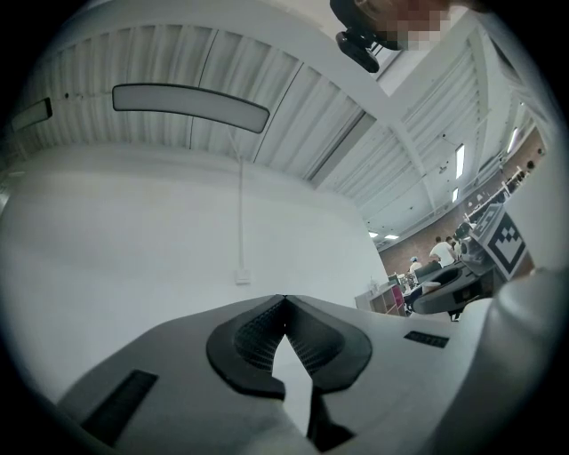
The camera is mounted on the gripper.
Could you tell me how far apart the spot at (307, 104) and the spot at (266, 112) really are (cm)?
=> 58.9 cm
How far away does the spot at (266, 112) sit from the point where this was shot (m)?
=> 0.761 m
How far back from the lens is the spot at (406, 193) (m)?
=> 2.591 m
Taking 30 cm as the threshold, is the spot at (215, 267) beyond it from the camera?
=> yes
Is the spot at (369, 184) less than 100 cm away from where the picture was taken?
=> no
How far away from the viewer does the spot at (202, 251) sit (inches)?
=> 29.5 in
